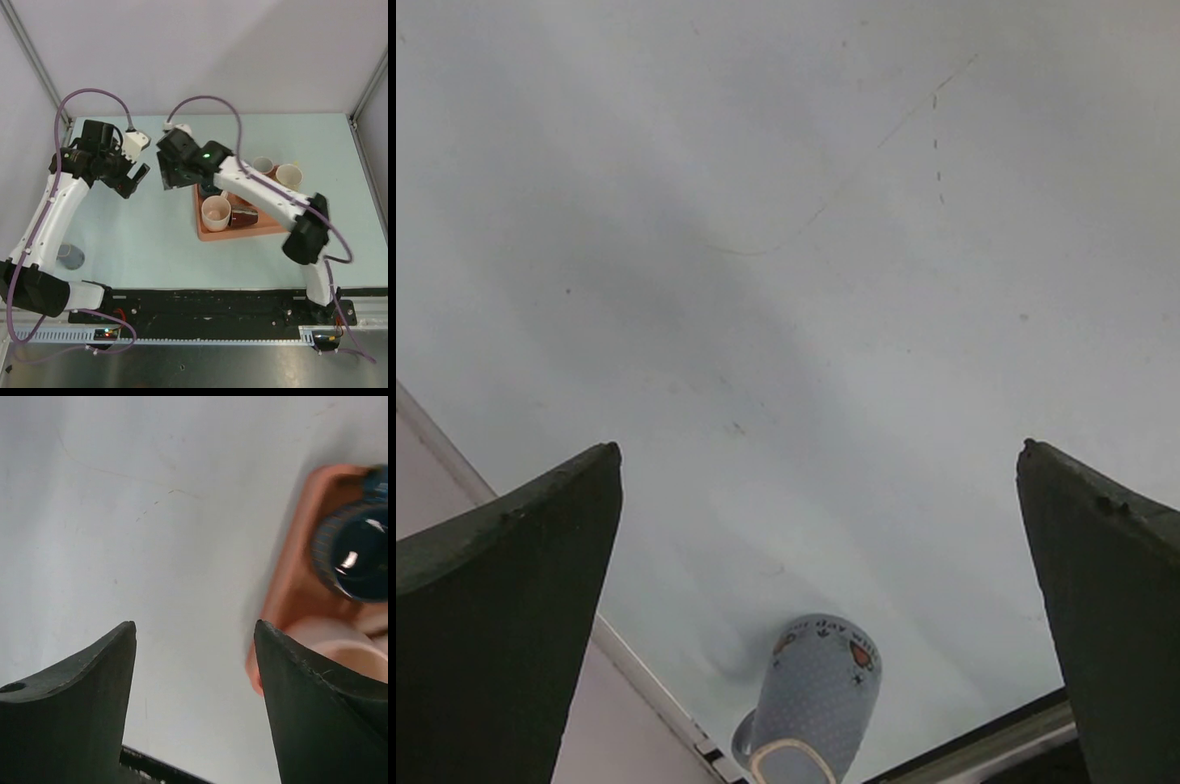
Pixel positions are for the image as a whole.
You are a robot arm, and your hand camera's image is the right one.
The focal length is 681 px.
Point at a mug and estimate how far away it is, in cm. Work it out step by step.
Position in the image: (821, 692)
Endpoints: (762, 685), (865, 732)
Span in the image = sqrt((865 - 762)**2 + (732 - 685)**2) = 113 px
Real span ~ 6.2 cm
Depth = focal length * real span / span in the image = 681 * 6.2 / 113 = 37.4 cm
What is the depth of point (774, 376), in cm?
38.2
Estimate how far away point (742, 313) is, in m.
0.38
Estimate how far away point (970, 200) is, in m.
0.34
